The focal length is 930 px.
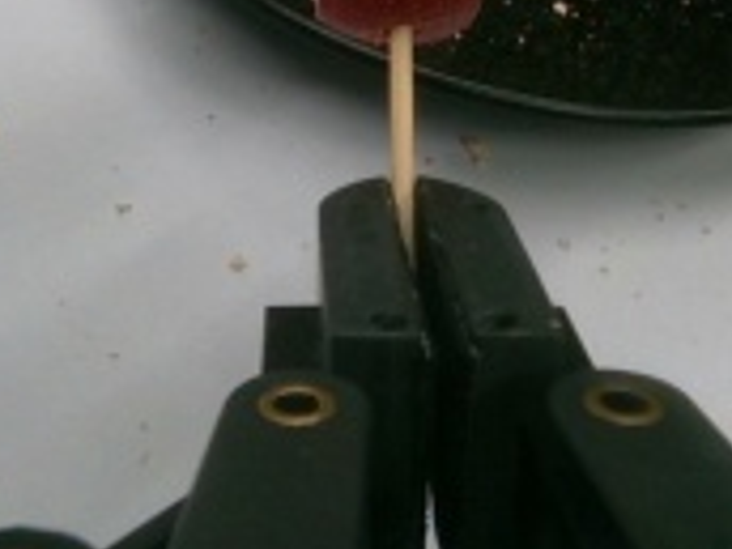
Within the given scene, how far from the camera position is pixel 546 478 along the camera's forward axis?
0.072m

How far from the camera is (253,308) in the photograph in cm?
16.2

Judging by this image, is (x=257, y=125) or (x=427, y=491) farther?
(x=257, y=125)

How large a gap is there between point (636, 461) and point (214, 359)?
0.099m

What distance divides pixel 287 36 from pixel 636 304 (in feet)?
0.302

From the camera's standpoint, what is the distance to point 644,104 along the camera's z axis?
175mm

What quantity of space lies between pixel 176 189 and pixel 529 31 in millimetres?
82

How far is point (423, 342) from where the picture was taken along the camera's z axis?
0.259ft

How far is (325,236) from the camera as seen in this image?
0.312 ft

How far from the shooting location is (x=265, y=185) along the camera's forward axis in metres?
0.177

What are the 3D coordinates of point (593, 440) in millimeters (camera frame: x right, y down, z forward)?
(16, 12, 68)

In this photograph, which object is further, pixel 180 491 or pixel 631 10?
pixel 631 10

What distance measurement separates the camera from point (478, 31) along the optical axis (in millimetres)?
191

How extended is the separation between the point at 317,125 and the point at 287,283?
0.039 meters

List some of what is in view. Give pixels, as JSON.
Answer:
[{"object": "thin wooden skewer", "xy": [393, 108]}]

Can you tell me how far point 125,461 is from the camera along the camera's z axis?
143mm

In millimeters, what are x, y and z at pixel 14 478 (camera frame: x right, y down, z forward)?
(-53, 31, 139)

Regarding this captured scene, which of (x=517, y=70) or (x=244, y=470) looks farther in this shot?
(x=517, y=70)
